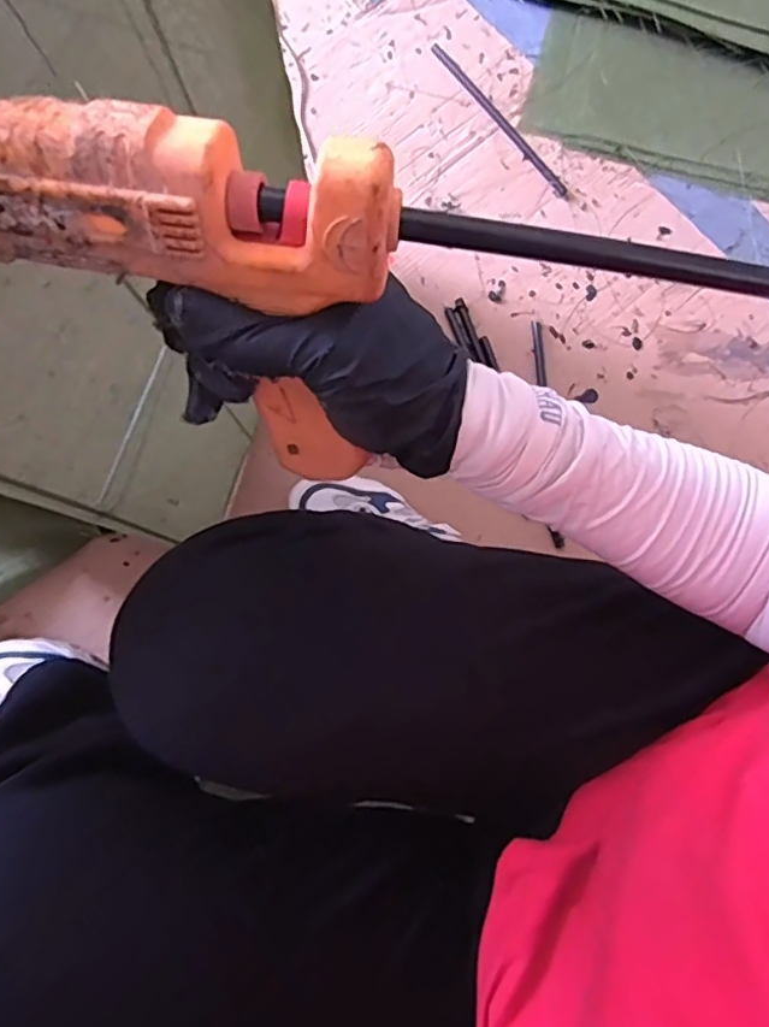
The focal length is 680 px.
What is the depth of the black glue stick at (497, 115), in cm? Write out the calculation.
Opposite edges: (433, 44), (567, 199)
Real size ≈ 26.9 cm
Size in pixels = √((567 − 433)² + (199 − 44)²) = 205 px
Distance = focal length × real size ÷ size in pixels = 680 × 26.9 ÷ 205 = 89.2 cm
